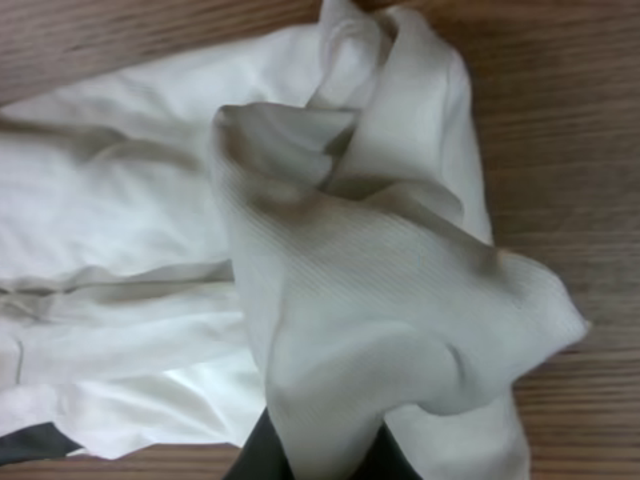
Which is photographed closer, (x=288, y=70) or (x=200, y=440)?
(x=288, y=70)

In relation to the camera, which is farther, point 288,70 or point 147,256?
point 147,256

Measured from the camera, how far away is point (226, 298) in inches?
6.67

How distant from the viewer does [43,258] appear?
6.98 inches

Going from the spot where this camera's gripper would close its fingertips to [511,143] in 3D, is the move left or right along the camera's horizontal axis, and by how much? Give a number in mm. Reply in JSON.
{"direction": "right", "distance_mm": 61}

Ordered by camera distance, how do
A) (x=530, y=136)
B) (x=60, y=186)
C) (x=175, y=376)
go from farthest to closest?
(x=175, y=376), (x=60, y=186), (x=530, y=136)

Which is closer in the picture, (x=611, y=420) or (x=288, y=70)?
(x=288, y=70)

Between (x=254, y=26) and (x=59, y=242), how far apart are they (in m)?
0.11

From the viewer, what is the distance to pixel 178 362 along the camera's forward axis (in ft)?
0.60

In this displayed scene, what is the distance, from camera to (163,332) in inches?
7.05

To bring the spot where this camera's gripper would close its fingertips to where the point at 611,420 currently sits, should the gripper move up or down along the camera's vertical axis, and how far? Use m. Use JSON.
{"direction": "down", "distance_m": 0.041}

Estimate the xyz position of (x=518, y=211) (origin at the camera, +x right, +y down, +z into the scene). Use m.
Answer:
(0.068, -0.010, 0.148)

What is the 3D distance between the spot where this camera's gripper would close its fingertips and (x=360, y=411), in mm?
21

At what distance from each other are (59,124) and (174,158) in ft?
0.16

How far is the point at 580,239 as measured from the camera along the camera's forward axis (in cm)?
14.8

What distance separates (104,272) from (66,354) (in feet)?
0.15

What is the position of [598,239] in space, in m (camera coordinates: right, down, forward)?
(0.096, 0.000, 0.147)

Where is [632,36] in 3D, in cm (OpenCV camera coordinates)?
(9.1, -5.9, 12.3)

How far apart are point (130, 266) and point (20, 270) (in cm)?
5.1

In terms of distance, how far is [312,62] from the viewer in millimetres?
136

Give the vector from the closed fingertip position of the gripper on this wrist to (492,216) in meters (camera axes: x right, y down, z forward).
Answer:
(0.059, -0.043, 0.055)

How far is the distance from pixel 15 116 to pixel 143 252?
0.228 feet

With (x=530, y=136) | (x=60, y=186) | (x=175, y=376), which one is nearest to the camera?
(x=530, y=136)

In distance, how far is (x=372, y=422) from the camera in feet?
0.24

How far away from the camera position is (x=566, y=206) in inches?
5.68

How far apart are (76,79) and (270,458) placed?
0.493ft

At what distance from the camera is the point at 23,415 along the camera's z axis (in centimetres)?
21.8
